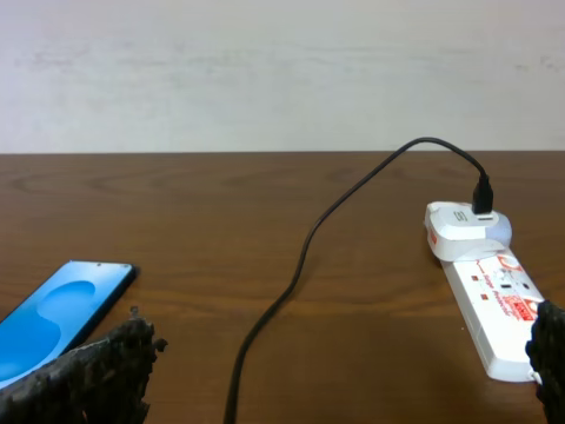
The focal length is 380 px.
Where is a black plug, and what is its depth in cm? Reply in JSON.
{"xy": [483, 190], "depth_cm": 33.1}
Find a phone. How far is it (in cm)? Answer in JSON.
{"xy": [48, 324], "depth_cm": 30.1}
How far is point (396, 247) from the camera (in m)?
0.396
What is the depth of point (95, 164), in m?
0.584
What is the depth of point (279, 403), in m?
0.253
